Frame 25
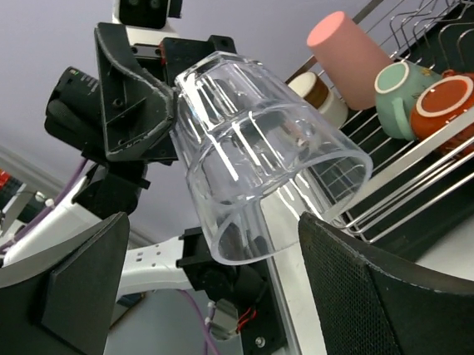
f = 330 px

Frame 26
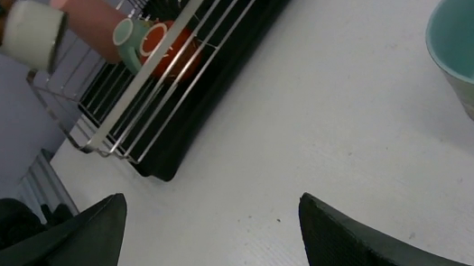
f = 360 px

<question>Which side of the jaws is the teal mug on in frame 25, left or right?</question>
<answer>Right.</answer>
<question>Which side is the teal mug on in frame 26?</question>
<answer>Left.</answer>
